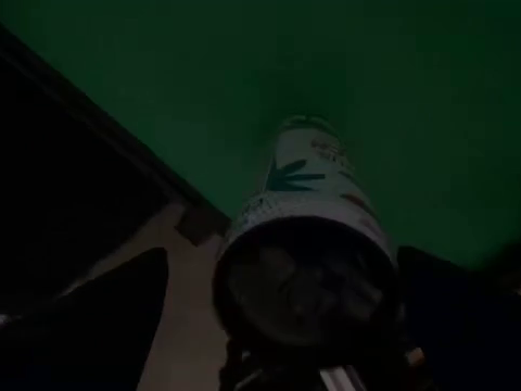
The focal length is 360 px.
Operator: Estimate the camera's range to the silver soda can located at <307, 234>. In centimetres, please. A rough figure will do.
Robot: about 11 cm
